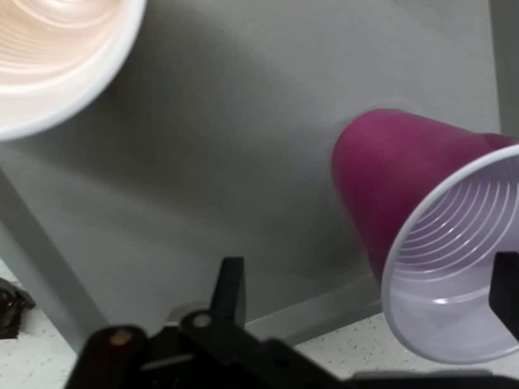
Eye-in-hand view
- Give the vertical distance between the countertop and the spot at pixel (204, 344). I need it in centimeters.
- About 16.5 centimeters
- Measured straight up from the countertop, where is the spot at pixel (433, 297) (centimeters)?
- About 9.1 centimeters
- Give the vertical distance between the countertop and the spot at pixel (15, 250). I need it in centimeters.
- About 1.5 centimeters
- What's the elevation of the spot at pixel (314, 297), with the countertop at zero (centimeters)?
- About 0.0 centimeters
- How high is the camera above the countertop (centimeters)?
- About 24.4 centimeters
